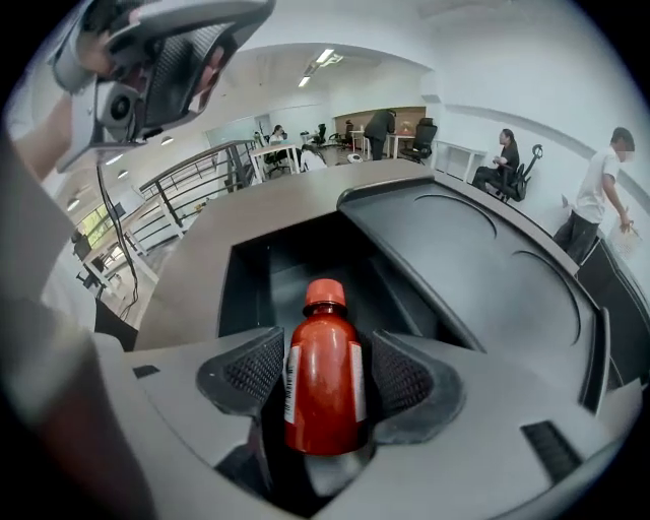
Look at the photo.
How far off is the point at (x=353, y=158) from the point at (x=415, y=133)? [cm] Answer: 165.0 cm
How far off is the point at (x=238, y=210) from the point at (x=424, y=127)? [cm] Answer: 394.8 cm
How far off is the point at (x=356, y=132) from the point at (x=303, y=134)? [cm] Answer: 313.0 cm
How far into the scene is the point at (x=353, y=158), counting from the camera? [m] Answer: 3.672 m
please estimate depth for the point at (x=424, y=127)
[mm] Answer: 2339 mm
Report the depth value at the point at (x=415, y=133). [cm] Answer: 261.3 cm
